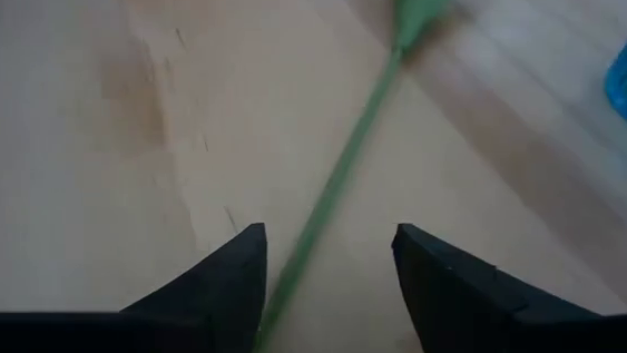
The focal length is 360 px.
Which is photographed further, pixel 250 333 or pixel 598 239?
pixel 598 239

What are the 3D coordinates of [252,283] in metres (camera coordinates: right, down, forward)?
(-0.014, 0.024, 0.082)

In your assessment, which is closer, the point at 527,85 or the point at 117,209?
the point at 117,209

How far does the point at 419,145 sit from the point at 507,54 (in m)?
0.078

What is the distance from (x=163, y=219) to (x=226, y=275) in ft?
0.260

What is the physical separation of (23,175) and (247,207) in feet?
0.331

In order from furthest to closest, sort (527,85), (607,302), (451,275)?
(527,85), (607,302), (451,275)

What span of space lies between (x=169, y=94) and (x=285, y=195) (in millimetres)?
83

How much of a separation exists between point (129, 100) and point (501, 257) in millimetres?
174

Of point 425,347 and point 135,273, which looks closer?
point 425,347

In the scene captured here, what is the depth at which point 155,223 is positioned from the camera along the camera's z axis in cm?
13.7

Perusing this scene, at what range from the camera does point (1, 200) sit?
143 millimetres

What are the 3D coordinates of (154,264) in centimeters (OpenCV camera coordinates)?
(-5.7, 3.2, 12.8)

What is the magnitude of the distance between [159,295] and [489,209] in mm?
120

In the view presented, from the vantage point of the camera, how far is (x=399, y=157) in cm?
15.1

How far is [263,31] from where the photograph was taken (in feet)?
0.651

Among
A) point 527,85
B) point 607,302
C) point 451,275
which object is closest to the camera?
point 451,275

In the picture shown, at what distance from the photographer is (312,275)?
125 millimetres

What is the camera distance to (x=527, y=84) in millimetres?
173

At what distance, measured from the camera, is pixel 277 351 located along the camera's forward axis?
0.112 meters

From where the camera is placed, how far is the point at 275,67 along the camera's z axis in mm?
183

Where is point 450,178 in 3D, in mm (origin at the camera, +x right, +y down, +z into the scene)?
(54, 1, 145)

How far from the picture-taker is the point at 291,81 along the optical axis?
0.177 metres
